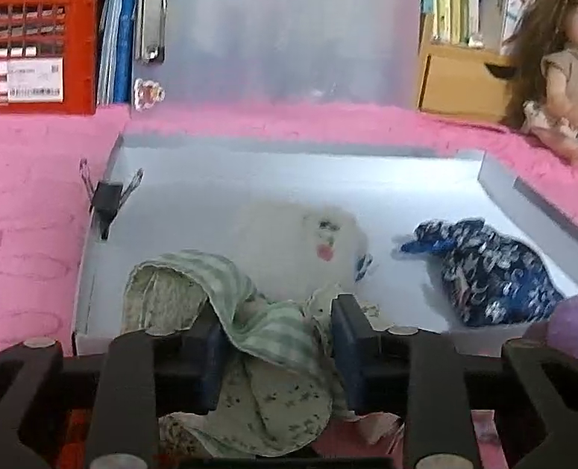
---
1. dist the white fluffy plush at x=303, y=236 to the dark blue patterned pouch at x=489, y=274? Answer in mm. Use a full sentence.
The Euclidean distance from the white fluffy plush at x=303, y=236 to the dark blue patterned pouch at x=489, y=274 measures 101 millimetres.
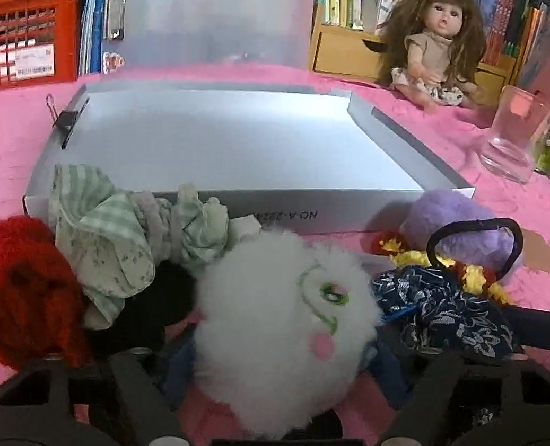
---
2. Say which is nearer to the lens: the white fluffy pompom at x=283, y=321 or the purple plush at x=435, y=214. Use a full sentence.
Out of the white fluffy pompom at x=283, y=321 and the purple plush at x=435, y=214, closest to the camera is the white fluffy pompom.
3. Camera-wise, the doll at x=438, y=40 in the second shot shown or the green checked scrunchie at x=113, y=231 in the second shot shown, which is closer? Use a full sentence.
The doll at x=438, y=40 in the second shot shown and the green checked scrunchie at x=113, y=231 in the second shot shown differ in depth, and the closer of them is the green checked scrunchie.
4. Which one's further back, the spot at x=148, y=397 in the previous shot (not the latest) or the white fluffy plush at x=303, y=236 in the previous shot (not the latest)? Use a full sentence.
Given the spot at x=148, y=397 in the previous shot (not the latest) and the white fluffy plush at x=303, y=236 in the previous shot (not the latest), the farther one from the lens is the white fluffy plush at x=303, y=236 in the previous shot (not the latest).
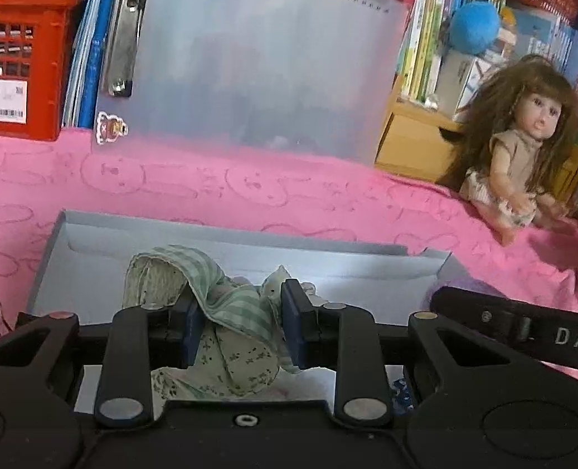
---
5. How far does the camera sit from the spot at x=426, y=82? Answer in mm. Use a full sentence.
Looking through the camera, the spot at x=426, y=82 is about 561 millimetres away.
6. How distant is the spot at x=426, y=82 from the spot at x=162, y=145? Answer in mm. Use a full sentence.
Measured in 3D, the distance from the spot at x=162, y=145 to the spot at x=426, y=82 is 397 millimetres.
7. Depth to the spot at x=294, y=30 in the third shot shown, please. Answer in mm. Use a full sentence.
The spot at x=294, y=30 in the third shot shown has a depth from the camera of 396 millimetres.
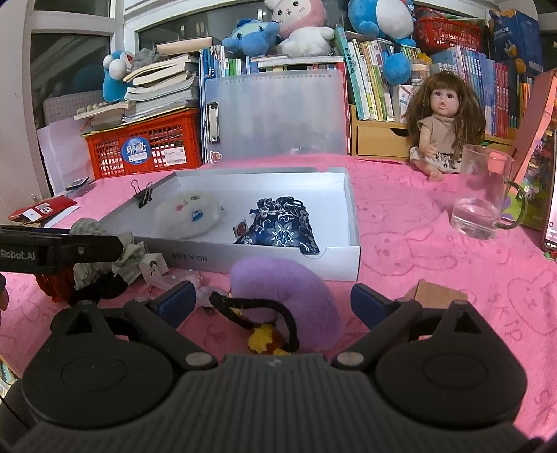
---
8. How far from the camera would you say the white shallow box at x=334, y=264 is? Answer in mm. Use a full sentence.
Judging by eye, the white shallow box at x=334, y=264 is 200 millimetres from the camera.
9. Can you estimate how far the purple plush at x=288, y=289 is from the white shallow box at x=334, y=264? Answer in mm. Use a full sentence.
The straight-line distance between the white shallow box at x=334, y=264 and the purple plush at x=288, y=289 is 77 millimetres.
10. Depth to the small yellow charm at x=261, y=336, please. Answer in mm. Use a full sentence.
The picture puts the small yellow charm at x=261, y=336 at a depth of 130 millimetres.
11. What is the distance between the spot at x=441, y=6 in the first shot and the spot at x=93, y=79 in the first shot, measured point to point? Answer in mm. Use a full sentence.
The distance from the spot at x=441, y=6 in the first shot to the spot at x=93, y=79 in the first shot is 453 millimetres.
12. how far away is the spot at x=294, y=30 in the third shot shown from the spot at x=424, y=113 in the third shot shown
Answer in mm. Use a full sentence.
The 3D distance between the spot at x=424, y=113 in the third shot shown and the spot at x=294, y=30 in the third shot shown comes to 224 millimetres.
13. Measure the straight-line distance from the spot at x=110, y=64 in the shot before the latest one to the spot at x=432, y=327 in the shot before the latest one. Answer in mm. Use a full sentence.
The straight-line distance between the spot at x=110, y=64 in the shot before the latest one and the spot at x=432, y=327 in the shot before the latest one is 343 millimetres.
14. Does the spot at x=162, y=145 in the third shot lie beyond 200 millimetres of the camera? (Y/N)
Y.
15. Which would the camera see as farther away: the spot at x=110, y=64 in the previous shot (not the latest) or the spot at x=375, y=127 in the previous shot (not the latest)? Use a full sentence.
Depth comparison of the spot at x=110, y=64 in the previous shot (not the latest) and the spot at x=375, y=127 in the previous shot (not the latest): the farther is the spot at x=375, y=127 in the previous shot (not the latest).
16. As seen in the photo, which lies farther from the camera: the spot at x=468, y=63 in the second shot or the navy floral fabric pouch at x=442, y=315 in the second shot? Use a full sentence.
Comparing the navy floral fabric pouch at x=442, y=315 in the second shot and the spot at x=468, y=63 in the second shot, the more distant object is the spot at x=468, y=63 in the second shot.
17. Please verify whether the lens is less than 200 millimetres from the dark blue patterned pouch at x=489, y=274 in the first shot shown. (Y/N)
N.
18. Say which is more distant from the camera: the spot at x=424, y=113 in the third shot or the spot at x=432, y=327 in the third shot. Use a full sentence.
Of the two, the spot at x=424, y=113 in the third shot and the spot at x=432, y=327 in the third shot, the farther is the spot at x=424, y=113 in the third shot.
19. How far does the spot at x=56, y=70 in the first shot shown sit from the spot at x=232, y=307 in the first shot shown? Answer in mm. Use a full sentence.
The Euclidean distance from the spot at x=232, y=307 in the first shot shown to the spot at x=56, y=70 in the first shot shown measures 464 millimetres.
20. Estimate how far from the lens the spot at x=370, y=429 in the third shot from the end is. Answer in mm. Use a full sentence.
In camera coordinates, the spot at x=370, y=429 in the third shot from the end has a depth of 144 millimetres.
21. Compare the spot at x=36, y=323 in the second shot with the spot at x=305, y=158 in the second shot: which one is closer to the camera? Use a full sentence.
Of the spot at x=36, y=323 in the second shot and the spot at x=305, y=158 in the second shot, the one in front from the camera's view is the spot at x=36, y=323 in the second shot.
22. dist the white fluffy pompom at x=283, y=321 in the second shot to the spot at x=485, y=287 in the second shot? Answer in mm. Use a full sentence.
The vector from the white fluffy pompom at x=283, y=321 in the second shot to the spot at x=485, y=287 in the second shot has a length of 134 millimetres.
